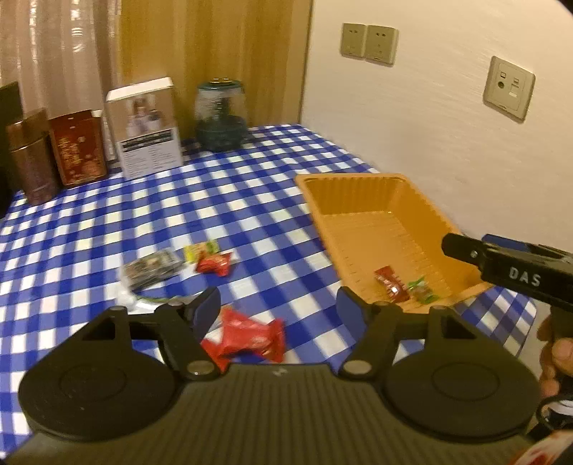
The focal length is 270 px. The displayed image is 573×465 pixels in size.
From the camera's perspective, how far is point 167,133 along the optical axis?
0.485 meters

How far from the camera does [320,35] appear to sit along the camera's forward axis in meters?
0.593

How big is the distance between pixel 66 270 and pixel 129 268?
0.125 metres

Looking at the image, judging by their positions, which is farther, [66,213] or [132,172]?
[132,172]

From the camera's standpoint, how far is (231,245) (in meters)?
0.376

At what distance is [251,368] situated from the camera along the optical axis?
0.197ft

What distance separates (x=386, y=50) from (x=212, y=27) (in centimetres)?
40.5

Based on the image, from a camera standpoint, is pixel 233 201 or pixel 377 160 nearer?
pixel 233 201

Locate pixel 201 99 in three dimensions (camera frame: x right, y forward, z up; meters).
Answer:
(-0.170, 0.527, 0.280)

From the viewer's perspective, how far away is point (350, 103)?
60.1 centimetres

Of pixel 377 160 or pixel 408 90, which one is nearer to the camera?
pixel 408 90

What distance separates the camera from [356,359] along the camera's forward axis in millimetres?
62

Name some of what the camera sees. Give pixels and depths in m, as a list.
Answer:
- red tin [79,147]: 0.423 m
- white box [147,129]: 0.459 m
- red packet [390,283]: 0.315 m
- blue checked tablecloth [251,200]: 0.464 m
- orange basket [351,193]: 0.433 m
- yellow-green packet [201,249]: 0.351 m

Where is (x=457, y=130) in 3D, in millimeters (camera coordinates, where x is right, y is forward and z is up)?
(325, 382, 173)

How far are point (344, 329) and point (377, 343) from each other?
231 mm

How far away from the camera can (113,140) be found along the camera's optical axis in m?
0.451

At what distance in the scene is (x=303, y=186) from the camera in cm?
38.4

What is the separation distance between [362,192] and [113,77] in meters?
1.355
